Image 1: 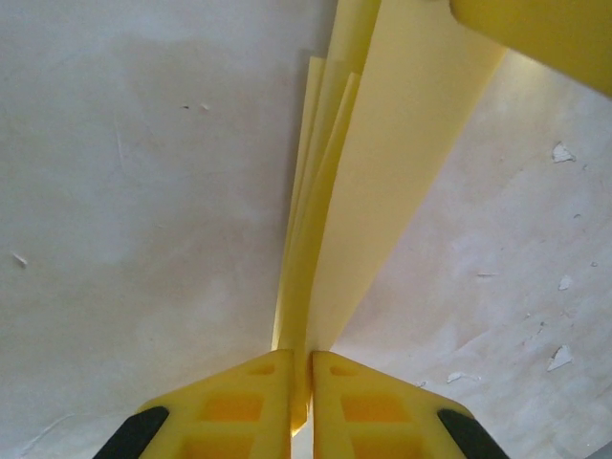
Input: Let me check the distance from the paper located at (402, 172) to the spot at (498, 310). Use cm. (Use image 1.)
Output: roughly 7.1cm
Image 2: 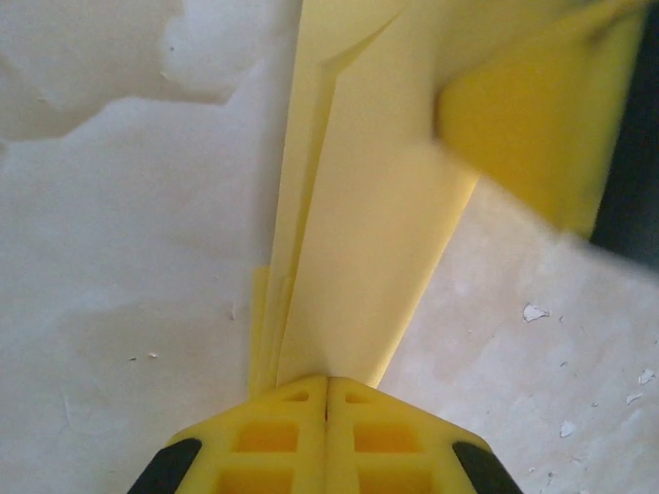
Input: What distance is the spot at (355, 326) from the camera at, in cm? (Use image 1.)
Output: Roughly 10.3cm.
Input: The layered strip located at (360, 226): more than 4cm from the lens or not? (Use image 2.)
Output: Yes.
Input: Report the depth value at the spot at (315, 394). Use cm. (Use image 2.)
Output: About 8.0cm.
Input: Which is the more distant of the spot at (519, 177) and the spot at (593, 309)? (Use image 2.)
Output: The spot at (593, 309), I'd say.
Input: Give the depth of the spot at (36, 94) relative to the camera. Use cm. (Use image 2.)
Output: It's 6.0cm away.
